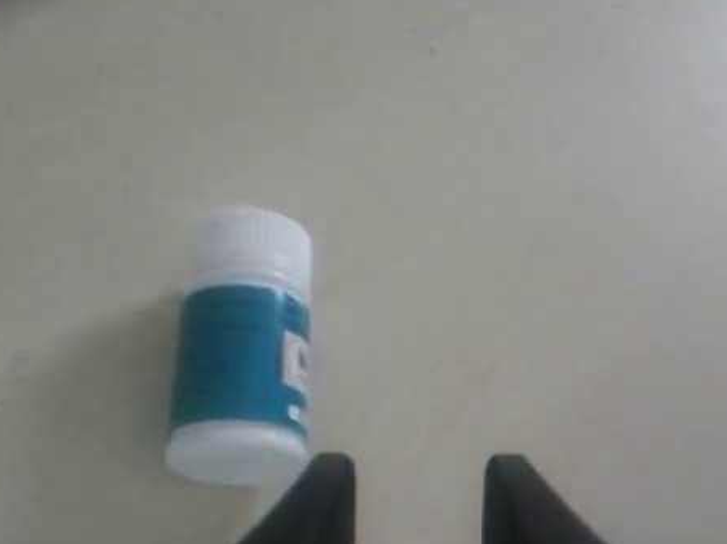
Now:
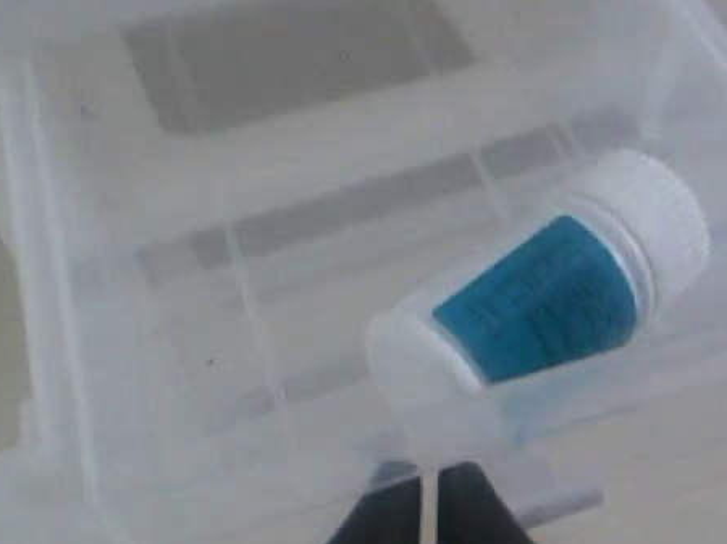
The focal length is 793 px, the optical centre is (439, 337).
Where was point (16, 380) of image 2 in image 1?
out of view
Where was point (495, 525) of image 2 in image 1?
on the gripper
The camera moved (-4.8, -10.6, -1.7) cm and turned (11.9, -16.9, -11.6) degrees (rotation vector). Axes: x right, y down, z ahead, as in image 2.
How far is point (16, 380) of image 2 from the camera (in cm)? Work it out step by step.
Match in image 1: out of view, so can't triangulate
Depth ≈ 35.9 cm
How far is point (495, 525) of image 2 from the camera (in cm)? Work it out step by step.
Match in image 1: it moves with the camera, so can't triangulate
Depth ≈ 9.7 cm
